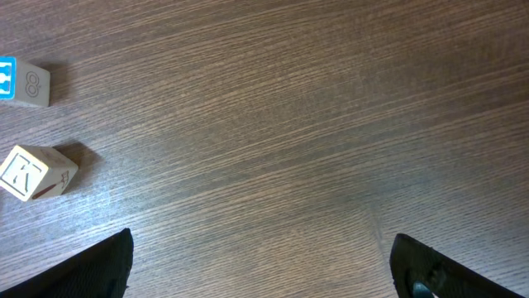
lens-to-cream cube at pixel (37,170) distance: 18 cm.
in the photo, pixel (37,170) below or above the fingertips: Above.
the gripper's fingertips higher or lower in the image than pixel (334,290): Higher.
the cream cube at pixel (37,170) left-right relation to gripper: Left.
